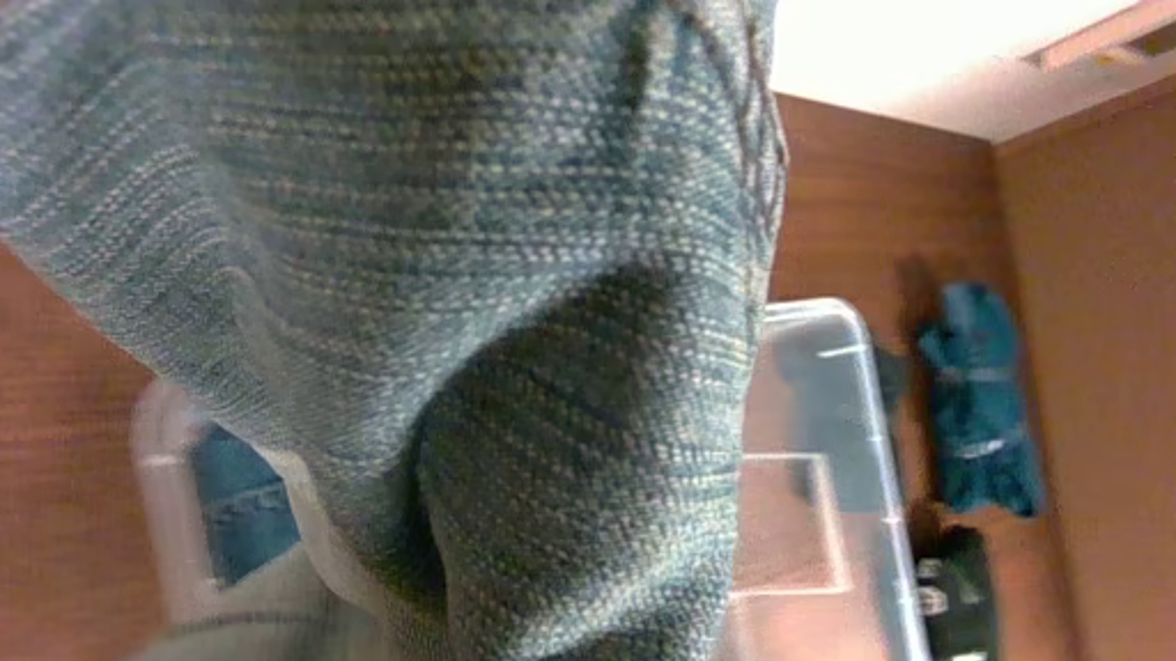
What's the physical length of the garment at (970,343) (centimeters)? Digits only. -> 21.9
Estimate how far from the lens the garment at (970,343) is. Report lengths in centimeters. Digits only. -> 71.4
